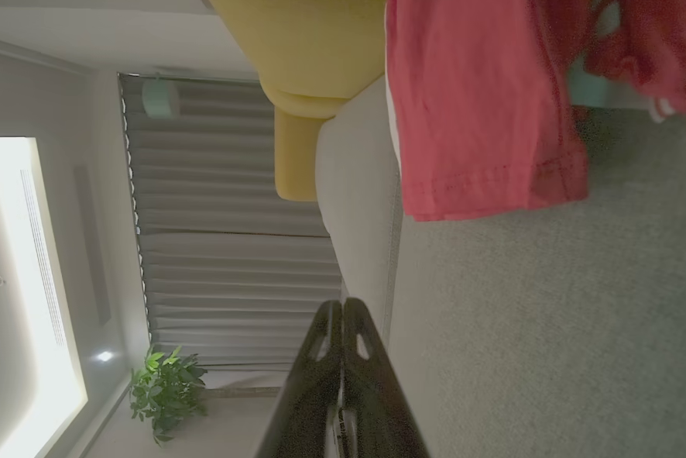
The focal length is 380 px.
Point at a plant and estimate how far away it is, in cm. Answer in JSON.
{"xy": [168, 384], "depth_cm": 347.7}
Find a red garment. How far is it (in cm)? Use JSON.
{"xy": [488, 28], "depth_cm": 13.0}
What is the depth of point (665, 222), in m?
0.124
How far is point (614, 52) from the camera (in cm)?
12.1
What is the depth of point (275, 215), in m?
3.883
